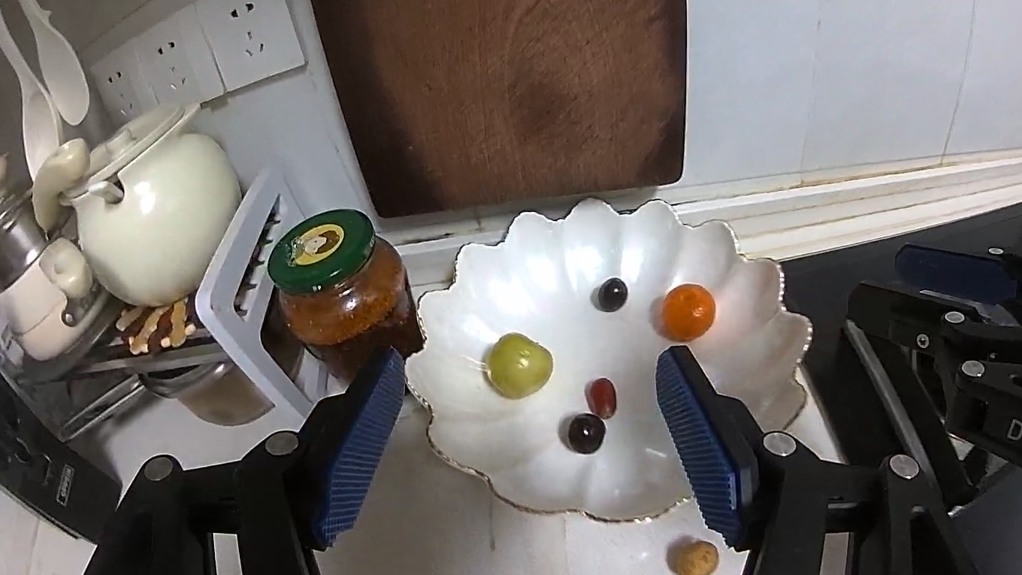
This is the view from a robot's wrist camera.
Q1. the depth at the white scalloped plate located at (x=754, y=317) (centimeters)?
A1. I'd estimate 33.1 cm.

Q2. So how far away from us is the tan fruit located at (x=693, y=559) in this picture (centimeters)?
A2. 21.2 cm or so.

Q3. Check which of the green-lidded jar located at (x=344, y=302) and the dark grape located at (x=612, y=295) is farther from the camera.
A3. Looks like the dark grape.

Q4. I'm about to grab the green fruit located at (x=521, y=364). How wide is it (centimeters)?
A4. It's about 4.8 cm across.

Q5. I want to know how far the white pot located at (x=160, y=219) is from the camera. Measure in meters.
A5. The camera is 0.253 m from the white pot located at (x=160, y=219).

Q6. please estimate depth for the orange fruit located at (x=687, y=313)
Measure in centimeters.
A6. The camera is 34.3 cm from the orange fruit located at (x=687, y=313).

